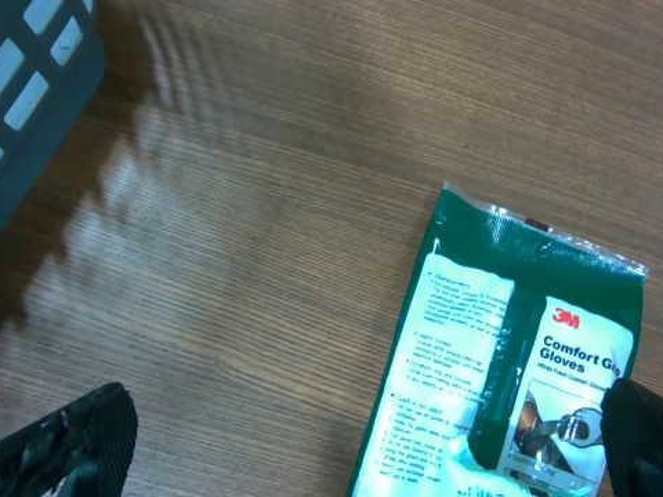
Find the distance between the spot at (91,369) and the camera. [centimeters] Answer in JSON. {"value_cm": 23.6}
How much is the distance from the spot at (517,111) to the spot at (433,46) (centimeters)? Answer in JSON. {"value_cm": 7.0}
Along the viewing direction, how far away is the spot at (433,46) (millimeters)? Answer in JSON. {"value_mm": 289}
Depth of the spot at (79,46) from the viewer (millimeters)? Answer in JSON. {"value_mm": 231}
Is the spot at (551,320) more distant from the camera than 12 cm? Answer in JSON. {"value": true}
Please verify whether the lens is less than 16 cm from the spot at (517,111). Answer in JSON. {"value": false}
